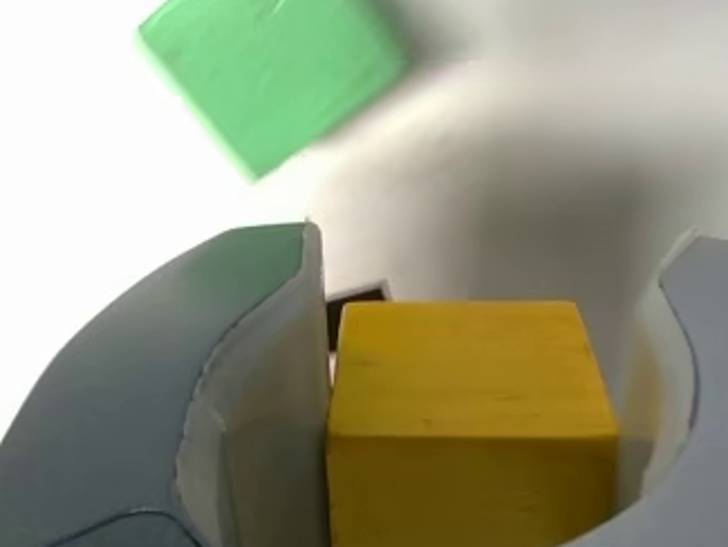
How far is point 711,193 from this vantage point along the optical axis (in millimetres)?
225

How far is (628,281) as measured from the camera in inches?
9.32

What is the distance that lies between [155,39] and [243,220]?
0.07m

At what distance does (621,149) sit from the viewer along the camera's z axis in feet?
0.73

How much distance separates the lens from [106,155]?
227mm

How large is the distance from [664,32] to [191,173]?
12.0 centimetres

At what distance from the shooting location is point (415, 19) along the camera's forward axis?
20.9 cm

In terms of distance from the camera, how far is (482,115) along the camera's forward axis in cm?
21.9

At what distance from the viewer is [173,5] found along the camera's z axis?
0.17 meters

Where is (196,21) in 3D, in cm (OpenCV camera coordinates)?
(-3.3, -4.9, 17.2)

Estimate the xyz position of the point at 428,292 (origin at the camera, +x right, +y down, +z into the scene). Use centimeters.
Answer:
(1.7, 0.5, 24.1)

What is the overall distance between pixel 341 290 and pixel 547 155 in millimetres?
65

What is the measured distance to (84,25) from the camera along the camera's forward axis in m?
0.21

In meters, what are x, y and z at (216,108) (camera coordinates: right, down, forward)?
(-0.030, -0.033, 0.179)

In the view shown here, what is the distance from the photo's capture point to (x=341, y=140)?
0.730 ft

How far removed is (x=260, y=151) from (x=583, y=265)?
98 mm

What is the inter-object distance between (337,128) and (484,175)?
39 millimetres
